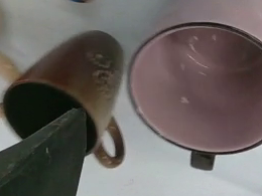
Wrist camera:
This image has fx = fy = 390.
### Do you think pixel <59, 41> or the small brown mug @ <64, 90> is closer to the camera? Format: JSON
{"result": "small brown mug @ <64, 90>"}

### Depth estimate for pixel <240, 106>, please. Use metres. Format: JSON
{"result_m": 0.246}

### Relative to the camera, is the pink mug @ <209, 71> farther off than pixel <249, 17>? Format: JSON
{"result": true}

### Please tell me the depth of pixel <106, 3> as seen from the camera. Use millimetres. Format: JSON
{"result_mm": 293}

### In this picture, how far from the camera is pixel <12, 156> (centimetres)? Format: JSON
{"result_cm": 10.2}

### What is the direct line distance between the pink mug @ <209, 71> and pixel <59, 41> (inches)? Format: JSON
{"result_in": 5.1}

